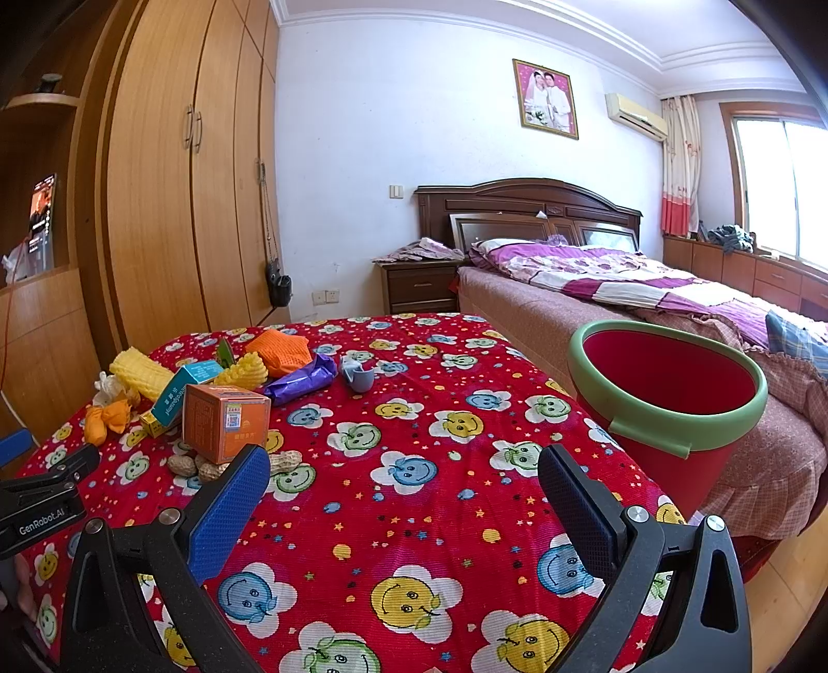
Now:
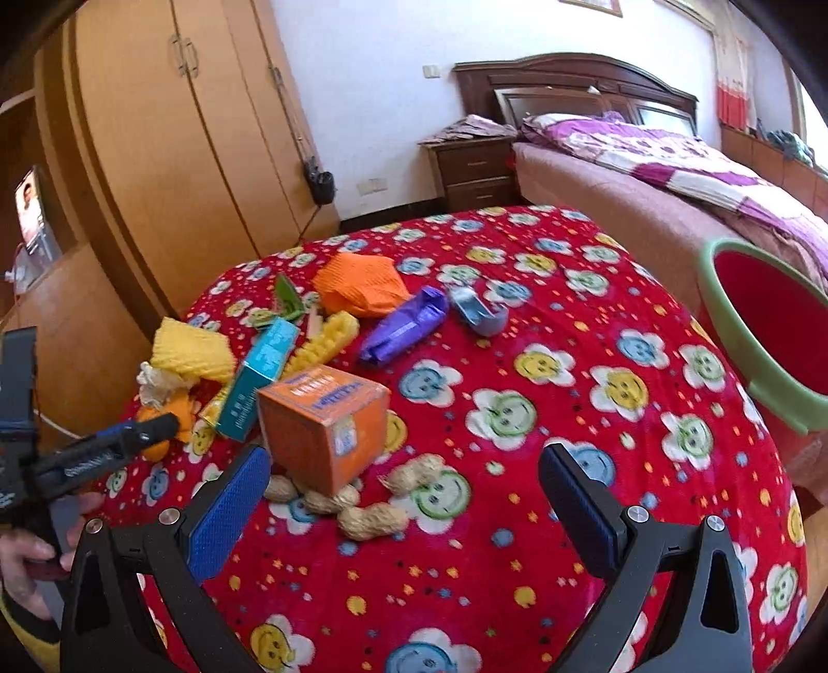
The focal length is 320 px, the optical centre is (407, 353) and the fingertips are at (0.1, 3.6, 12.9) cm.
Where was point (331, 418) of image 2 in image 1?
[226, 398]
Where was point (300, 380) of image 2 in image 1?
[215, 386]
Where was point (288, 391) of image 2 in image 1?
[206, 386]
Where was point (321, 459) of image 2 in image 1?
[214, 430]
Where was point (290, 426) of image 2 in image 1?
[200, 407]
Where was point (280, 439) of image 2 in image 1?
[193, 422]
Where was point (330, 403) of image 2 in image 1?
[229, 394]
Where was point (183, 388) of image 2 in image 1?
[128, 399]
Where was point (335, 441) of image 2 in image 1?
[225, 416]
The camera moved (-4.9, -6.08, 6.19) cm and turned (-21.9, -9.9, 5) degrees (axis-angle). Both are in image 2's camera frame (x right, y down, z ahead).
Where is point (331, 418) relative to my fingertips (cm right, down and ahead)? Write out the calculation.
Same point in image 1: (226, 398)
Lens distortion: noticeable, but triangulation still works here
Without the rotation = (226, 398) rotated by (21.9, 9.9, -5) degrees = (291, 288)
Shift in y = 288 − 418 = -130 px
Pixels from centre = 288 − 353 = -65 px
Depth = (focal length × move down − pixels from centre × move ahead) ÷ shift = (320 × (-6.08) − (-65) × 6.19) ÷ (-130) = (-1945.6 − (-402.35)) ÷ (-130) = -1543.25 ÷ (-130) = 11.9 cm
Right of the camera = (x − centre x) × depth ÷ focal length = (331 − 407) × 11.9 ÷ 320 = -2.8 cm
Down from the camera = (y − centre y) × depth ÷ focal length = (418 − 353) × 11.9 ÷ 320 = 2.4 cm
Offset = (right, down, depth) − fingertips = (-2.8, 2.4, 11.9) − (0.1, 3.6, 12.9) = (-2.9, -1.2, -1.0) cm
Between the fingers? maybe
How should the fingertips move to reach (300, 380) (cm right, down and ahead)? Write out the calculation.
Same point in image 1: (215, 386)
Lens distortion: too large to triangulate
Depth ≈ 15.4 cm
Right of the camera ≈ -5.4 cm
Down from the camera ≈ 1.4 cm
Offset = (right, down, depth) − fingertips = (-5.4, 1.4, 15.4) − (0.1, 3.6, 12.9) = (-5.5, -2.2, 2.5) cm
Between the fingers? no
